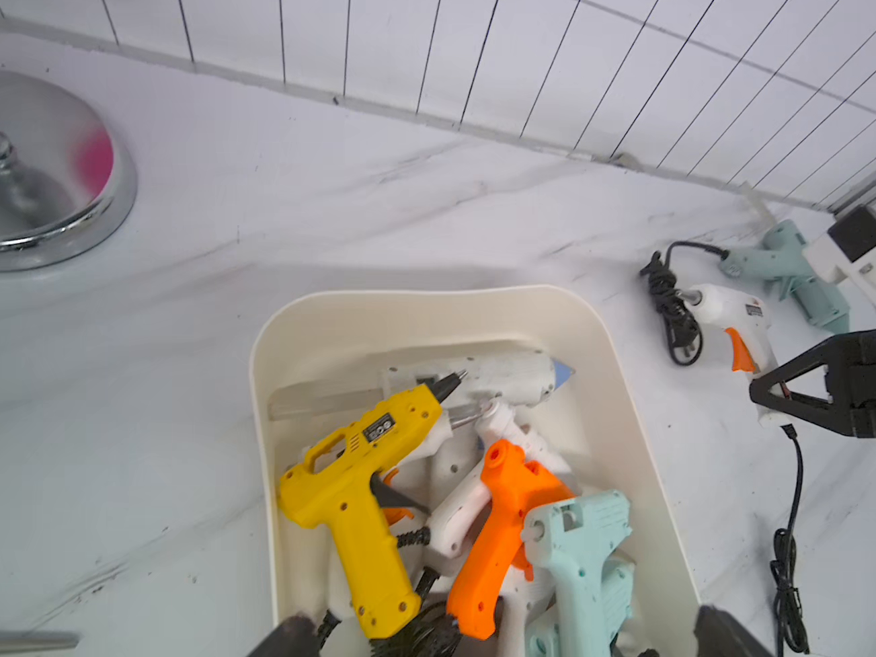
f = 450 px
Give the horizontal offset in the image from the fingertips to the yellow glue gun @ (319, 497). Use centimeters. Round it.
The side offset from the fingertips to the yellow glue gun @ (319, 497) works out to 10 centimeters left.
Give the horizontal offset in the image from the fingertips to the storage box @ (332, 335). Use centimeters. Round it.
The side offset from the fingertips to the storage box @ (332, 335) works out to 12 centimeters left.
Give the horizontal offset in the image from the fingertips to the orange glue gun @ (524, 486). Use centimeters. Round it.
The side offset from the fingertips to the orange glue gun @ (524, 486) works out to 2 centimeters right.
